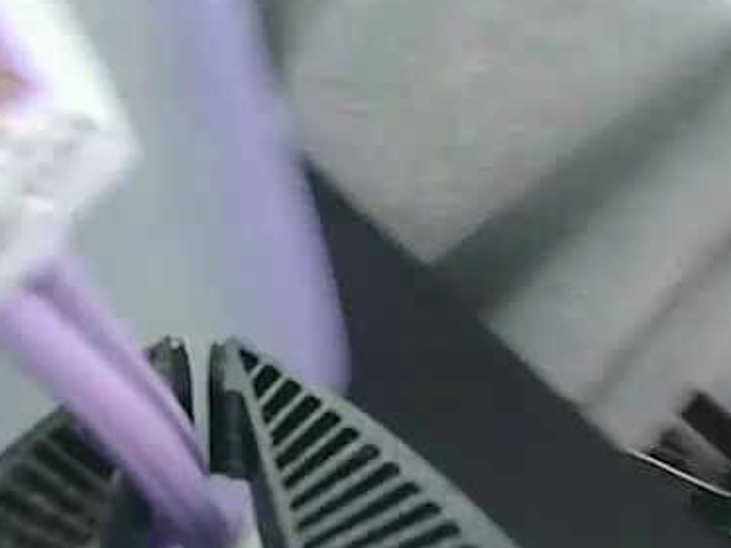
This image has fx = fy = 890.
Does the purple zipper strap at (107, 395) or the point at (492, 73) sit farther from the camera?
The point at (492, 73)
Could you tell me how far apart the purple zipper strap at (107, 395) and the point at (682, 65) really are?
41.8cm
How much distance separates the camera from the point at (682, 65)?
46.0cm
